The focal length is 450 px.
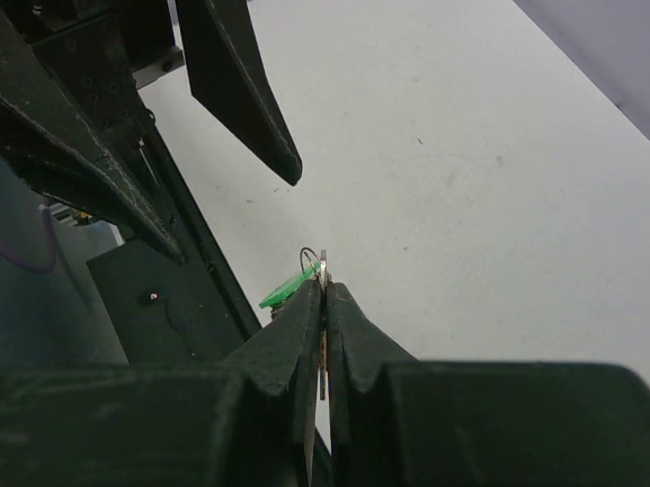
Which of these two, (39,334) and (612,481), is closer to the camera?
(612,481)

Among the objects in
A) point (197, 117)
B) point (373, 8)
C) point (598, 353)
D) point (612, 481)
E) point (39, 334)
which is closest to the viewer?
point (612, 481)

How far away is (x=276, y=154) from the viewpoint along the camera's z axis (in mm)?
187

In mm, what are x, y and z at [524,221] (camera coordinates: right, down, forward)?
(295, -33, 649)

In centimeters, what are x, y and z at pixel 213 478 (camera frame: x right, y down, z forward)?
(-0.9, 1.8, 3.5)

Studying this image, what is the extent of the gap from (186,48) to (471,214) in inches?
21.04

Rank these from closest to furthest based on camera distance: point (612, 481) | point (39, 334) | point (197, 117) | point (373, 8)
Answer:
1. point (612, 481)
2. point (39, 334)
3. point (197, 117)
4. point (373, 8)

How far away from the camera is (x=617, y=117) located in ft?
2.42

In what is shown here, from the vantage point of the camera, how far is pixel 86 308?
1.832ft

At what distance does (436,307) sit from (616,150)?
42.6 cm

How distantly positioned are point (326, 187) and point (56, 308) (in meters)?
0.39

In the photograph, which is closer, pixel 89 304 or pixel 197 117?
pixel 89 304

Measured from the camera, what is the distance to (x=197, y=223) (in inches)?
24.14

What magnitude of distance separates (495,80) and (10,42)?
2.500ft

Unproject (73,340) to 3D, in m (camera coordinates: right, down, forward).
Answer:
(-0.306, 0.118, 0.543)

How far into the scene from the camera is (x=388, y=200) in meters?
0.65

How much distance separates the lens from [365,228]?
62.5cm

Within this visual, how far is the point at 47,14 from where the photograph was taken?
15.9cm

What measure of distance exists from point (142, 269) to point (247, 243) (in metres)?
0.14

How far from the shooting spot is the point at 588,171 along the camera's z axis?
27.23 inches

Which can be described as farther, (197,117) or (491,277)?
(197,117)

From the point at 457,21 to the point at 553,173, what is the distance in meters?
0.34

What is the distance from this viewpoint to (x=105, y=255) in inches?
22.90
